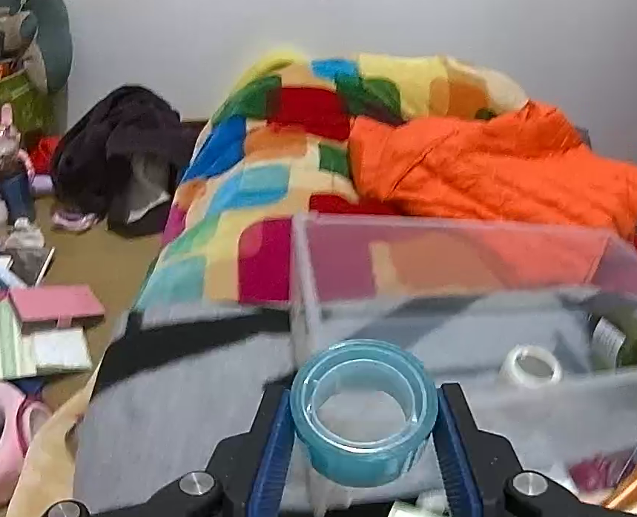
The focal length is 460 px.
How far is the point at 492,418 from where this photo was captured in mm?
166

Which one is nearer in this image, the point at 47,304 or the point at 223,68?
the point at 47,304

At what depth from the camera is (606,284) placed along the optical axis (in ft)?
1.04

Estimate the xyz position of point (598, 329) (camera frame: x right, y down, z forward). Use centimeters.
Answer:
(19.7, 4.9, 27.6)

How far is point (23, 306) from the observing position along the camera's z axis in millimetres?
572

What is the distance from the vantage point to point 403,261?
12.08 inches

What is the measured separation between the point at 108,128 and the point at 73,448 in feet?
2.25

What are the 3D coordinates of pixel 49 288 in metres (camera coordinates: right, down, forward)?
(-0.432, 0.042, 0.636)

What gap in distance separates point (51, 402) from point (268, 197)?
427 millimetres

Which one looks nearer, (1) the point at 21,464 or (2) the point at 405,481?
(2) the point at 405,481

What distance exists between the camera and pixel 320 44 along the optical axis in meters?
1.60

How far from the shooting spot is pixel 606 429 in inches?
7.68

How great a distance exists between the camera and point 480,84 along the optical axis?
0.90 meters

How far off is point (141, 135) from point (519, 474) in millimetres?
932

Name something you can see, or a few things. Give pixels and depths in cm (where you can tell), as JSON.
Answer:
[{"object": "patchwork blanket", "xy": [291, 115], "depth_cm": 81.8}, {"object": "clear plastic box", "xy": [514, 323]}, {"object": "grey cloth", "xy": [187, 398], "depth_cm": 24.7}, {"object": "bed", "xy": [247, 197], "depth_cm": 66.4}, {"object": "dark green bottle", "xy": [632, 340], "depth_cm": 23.9}, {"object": "orange quilted jacket", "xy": [484, 167], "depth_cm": 61.6}]

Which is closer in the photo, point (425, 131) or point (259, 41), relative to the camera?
point (425, 131)

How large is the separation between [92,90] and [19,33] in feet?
1.38

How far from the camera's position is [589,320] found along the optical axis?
0.33m
